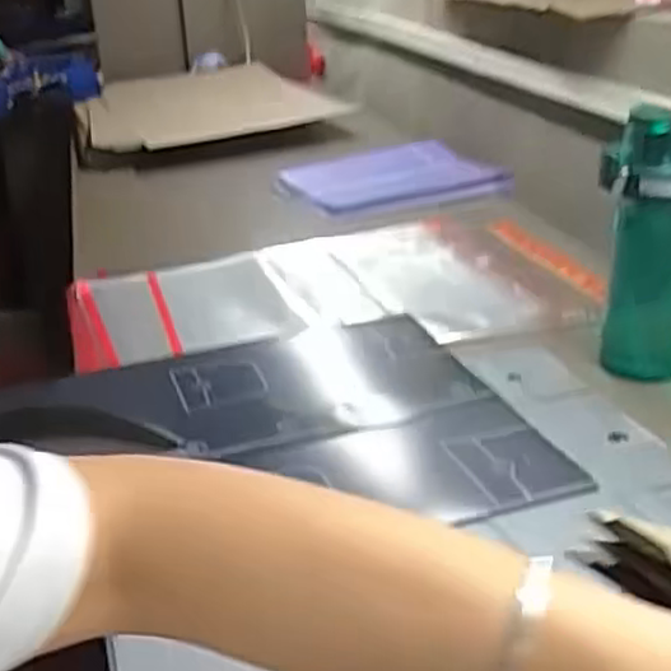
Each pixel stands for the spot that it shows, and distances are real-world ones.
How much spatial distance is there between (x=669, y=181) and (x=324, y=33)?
1.894 meters

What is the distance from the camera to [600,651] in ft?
0.936

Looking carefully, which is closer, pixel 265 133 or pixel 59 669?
pixel 59 669

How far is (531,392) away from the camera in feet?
2.282

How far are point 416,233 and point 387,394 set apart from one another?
1.645ft

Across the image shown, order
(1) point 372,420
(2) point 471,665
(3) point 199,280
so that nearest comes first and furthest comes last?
(2) point 471,665, (1) point 372,420, (3) point 199,280

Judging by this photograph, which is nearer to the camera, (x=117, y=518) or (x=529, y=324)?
(x=117, y=518)

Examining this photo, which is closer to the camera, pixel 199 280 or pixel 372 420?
pixel 372 420

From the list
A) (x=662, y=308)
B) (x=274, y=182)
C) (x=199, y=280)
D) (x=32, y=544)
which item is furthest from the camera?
(x=274, y=182)

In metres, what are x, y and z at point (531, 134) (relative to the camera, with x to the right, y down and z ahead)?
(0.317, -0.328, 1.473)

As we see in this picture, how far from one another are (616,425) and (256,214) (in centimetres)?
98.3

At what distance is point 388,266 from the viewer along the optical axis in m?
1.029

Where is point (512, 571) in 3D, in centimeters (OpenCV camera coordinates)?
(6.1, 8.3, 30.1)

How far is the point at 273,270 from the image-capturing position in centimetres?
103.2

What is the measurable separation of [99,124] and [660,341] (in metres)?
1.485

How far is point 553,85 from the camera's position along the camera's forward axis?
1256 millimetres

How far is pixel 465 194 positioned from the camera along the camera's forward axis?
1.300 m

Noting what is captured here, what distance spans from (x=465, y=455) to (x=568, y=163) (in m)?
0.985

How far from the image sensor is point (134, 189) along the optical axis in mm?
1595

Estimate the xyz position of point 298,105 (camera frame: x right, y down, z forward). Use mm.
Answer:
(-82, -468, 1774)

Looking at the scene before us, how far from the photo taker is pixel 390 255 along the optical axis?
105.7 centimetres

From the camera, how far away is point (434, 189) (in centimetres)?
133.1

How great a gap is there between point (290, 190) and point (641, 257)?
0.763 metres
